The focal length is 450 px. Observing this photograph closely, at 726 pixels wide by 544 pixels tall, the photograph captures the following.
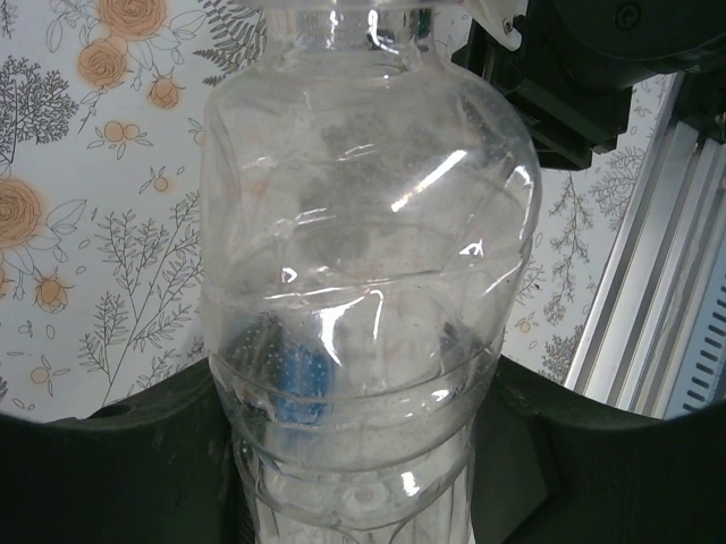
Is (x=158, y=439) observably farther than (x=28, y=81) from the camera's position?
No

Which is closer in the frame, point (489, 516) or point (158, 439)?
point (158, 439)

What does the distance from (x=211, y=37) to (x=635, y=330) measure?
0.369 meters

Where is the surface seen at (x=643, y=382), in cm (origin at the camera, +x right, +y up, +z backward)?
(21.9, -8.4, -33.7)

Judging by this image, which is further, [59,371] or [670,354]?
[670,354]

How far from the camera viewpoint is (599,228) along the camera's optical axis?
33.5cm

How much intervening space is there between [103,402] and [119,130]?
16.6cm

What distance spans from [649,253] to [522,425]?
342 millimetres

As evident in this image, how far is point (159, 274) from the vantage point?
0.273 meters

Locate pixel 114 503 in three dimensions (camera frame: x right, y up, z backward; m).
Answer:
(-0.032, -0.031, -0.058)

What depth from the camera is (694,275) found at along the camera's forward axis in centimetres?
35.1

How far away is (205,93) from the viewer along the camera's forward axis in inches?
11.15

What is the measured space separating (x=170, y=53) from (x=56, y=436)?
0.296m

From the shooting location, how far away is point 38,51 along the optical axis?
26.5cm

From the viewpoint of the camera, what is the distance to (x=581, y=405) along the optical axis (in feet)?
0.254

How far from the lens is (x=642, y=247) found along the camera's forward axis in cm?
34.3

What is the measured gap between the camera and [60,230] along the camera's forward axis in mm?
263
